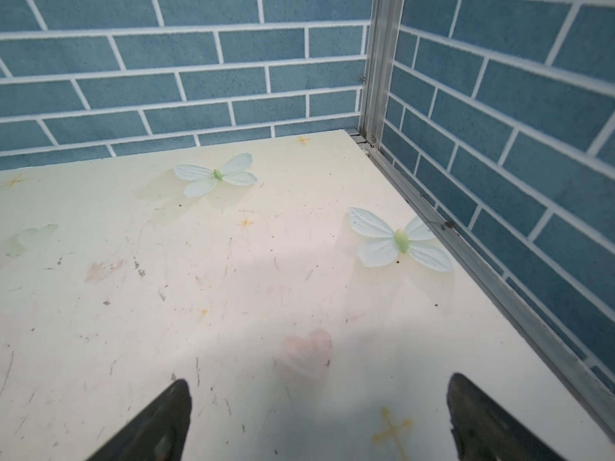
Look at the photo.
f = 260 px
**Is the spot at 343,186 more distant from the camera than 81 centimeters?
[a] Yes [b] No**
[b]

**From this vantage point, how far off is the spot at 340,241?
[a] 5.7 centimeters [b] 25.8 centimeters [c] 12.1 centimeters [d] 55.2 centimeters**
[b]

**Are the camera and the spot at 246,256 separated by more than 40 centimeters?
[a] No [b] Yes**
[a]

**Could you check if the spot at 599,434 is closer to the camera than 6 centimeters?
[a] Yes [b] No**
[b]

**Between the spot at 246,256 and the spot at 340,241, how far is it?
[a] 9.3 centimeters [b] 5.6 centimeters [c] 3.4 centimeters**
[a]

